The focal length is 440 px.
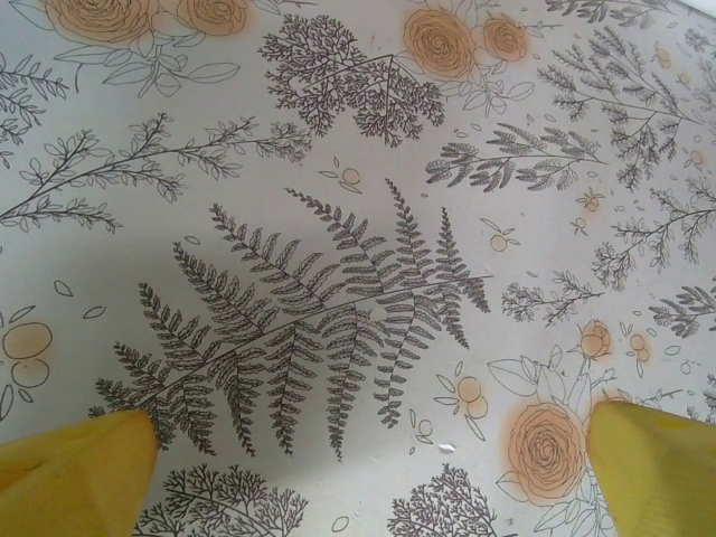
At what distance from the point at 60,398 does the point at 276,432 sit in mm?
68

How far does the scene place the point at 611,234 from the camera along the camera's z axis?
0.726ft

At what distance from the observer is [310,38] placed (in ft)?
0.627

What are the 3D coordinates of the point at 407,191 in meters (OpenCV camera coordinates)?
(0.020, -0.033, 0.189)

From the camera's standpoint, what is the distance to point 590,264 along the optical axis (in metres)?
0.212

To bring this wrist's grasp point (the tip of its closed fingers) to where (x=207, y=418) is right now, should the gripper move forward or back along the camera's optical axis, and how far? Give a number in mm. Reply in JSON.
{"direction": "forward", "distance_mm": 51}

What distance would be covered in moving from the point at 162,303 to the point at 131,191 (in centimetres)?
4.2

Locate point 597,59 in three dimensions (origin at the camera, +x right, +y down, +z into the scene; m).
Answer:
(0.137, -0.121, 0.250)

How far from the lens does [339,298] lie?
168 mm

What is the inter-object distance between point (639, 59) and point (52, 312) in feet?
1.074

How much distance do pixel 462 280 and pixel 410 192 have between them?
0.044 m

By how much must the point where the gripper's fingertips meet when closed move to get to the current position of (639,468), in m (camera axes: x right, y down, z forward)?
(0.048, 0.001, -0.017)

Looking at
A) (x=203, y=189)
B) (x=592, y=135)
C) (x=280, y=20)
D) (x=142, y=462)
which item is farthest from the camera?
(x=592, y=135)

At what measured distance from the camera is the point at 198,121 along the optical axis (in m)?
0.166

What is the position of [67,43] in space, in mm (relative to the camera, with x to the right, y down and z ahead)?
(-107, -83, 158)

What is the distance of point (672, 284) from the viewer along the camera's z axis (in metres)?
0.227

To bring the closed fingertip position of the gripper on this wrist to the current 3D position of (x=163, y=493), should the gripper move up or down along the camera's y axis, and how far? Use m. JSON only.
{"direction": "down", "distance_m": 0.036}

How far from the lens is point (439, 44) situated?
214mm

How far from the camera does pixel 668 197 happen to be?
0.794 feet

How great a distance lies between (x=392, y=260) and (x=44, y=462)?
0.131 m

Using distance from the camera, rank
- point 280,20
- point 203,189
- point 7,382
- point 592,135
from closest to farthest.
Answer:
point 7,382 → point 203,189 → point 280,20 → point 592,135

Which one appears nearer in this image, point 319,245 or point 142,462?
point 142,462

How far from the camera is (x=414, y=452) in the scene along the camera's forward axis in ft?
0.537

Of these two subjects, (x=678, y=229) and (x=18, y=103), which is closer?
(x=18, y=103)

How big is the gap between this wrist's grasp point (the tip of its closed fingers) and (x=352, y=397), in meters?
0.069

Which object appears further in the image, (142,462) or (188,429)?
(188,429)

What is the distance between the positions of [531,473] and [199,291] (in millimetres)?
150
